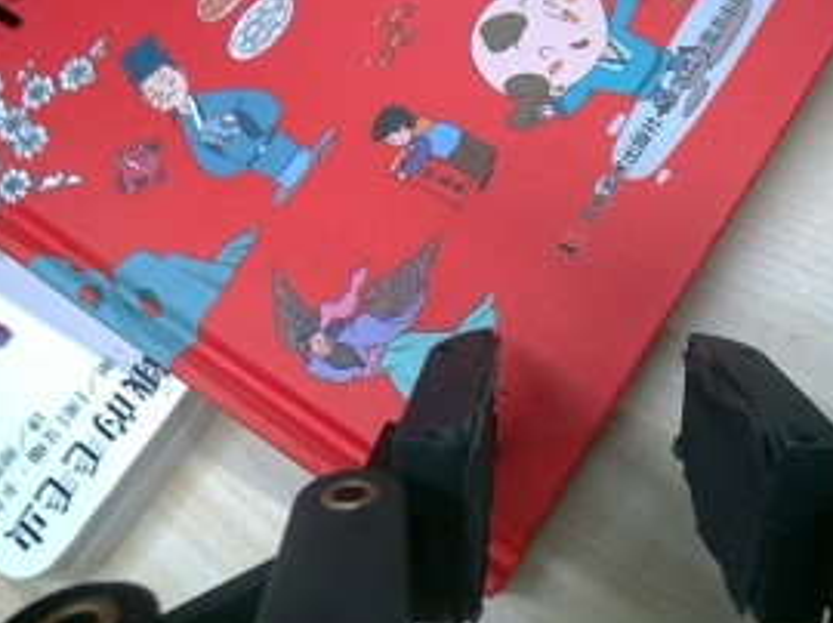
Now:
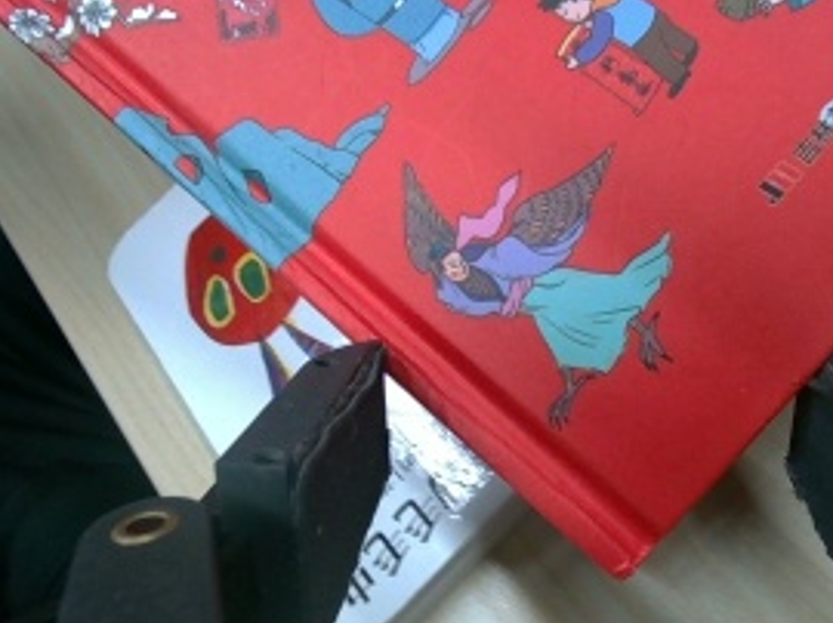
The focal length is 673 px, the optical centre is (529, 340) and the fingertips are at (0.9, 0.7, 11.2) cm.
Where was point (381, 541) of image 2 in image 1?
[51, 485]
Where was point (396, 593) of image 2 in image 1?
[67, 530]
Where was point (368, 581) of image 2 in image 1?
[41, 524]
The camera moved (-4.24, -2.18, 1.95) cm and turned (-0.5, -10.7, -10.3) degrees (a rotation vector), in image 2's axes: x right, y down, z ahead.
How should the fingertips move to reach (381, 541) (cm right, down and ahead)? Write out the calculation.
Same point in image 1: (51, 485)
Lens distortion: small
With the camera's turn undone = (51, 485) rotated by (0.5, 10.7, 10.3) degrees = (205, 396)
Shift in x = 205 − 381 = -176 px
Pixels from centre = 205 − 529 = -324 px
Depth = (focal length × move right − pixels from centre × move ahead) / shift = (673 × (-4.24) − (-324) × 1.95) / (-176) = (-2853.52 − (-631.8)) / (-176) = -2221.72 / (-176) = 12.6 cm
Right of the camera = (x − centre x) × depth / focal length = (381 − 529) × 12.6 / 673 = -2.8 cm
Down from the camera = (y − centre y) × depth / focal length = (541 − 340) × 12.6 / 673 = 3.8 cm
From the fingertips = (right, down, depth) − fingertips = (-2.8, 3.8, 12.6) − (0.9, 0.7, 11.2) = (-3.7, 3.1, 1.4) cm
Between the fingers? no
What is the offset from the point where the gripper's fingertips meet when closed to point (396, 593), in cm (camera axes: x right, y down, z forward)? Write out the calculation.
Same point in image 1: (67, 530)
Lens distortion: small
With the camera's turn undone = (67, 530) rotated by (0.5, 10.7, 10.3) degrees = (211, 438)
Shift in x = 211 − 396 = -185 px
Pixels from centre = 211 − 529 = -318 px
Depth = (focal length × move right − pixels from centre × move ahead) / shift = (673 × (-4.24) − (-318) × 1.95) / (-185) = (-2853.52 − (-620.1)) / (-185) = -2233.42 / (-185) = 12.1 cm
Right of the camera = (x − centre x) × depth / focal length = (396 − 529) × 12.1 / 673 = -2.4 cm
Down from the camera = (y − centre y) × depth / focal length = (593 − 340) × 12.1 / 673 = 4.5 cm
From the fingertips = (right, down, depth) − fingertips = (-2.4, 4.5, 12.1) − (0.9, 0.7, 11.2) = (-3.3, 3.8, 0.9) cm
Between the fingers? no
